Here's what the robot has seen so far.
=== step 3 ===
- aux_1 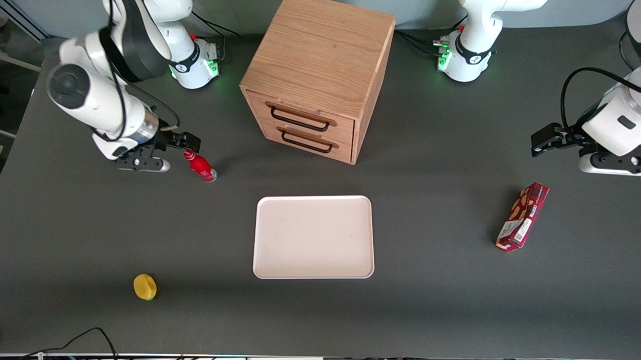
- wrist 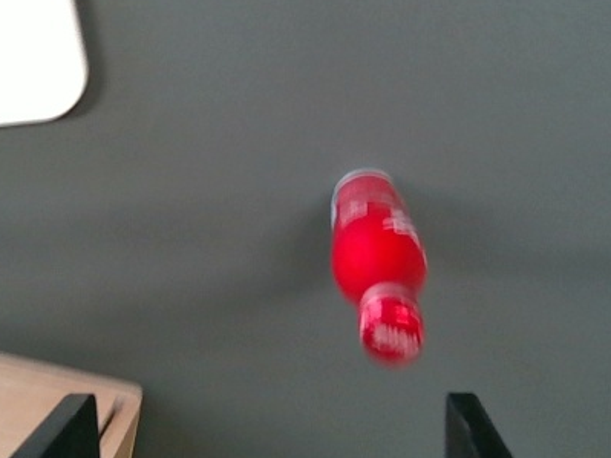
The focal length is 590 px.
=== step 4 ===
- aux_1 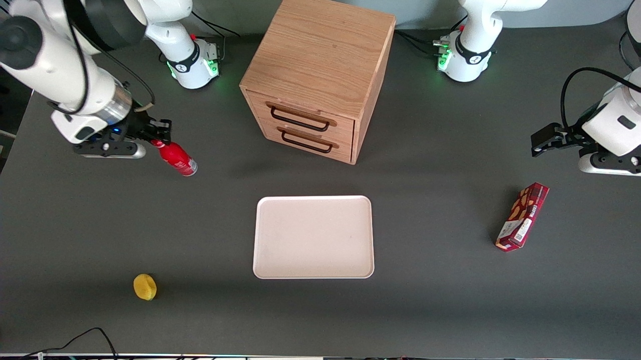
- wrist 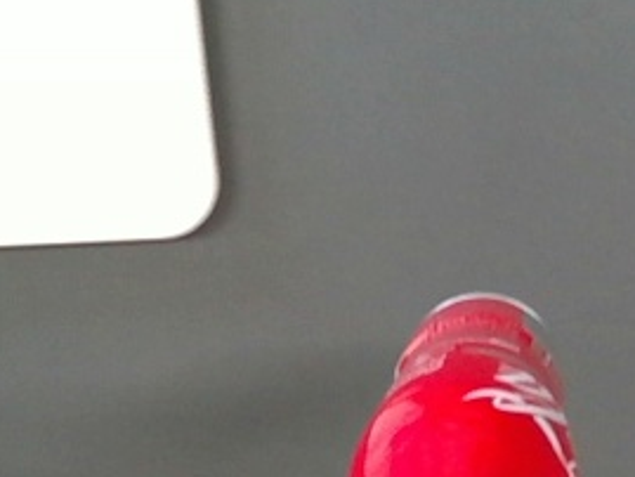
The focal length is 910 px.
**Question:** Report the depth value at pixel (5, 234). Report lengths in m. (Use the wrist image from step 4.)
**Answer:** 0.561 metres.

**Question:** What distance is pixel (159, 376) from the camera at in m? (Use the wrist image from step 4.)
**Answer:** 0.558 metres.

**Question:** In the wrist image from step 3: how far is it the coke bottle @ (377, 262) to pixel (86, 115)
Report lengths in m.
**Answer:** 0.237 metres.

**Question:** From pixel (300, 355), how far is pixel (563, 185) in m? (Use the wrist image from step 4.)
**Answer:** 0.182 metres.

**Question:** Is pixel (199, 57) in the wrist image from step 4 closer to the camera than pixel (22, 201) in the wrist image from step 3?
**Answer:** No.

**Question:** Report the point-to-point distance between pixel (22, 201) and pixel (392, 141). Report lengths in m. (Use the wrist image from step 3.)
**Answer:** 0.266 metres.

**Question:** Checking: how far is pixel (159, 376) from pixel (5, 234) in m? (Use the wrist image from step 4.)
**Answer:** 0.117 metres.

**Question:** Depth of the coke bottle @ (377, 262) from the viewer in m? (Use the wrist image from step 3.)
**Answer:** 0.282 metres.

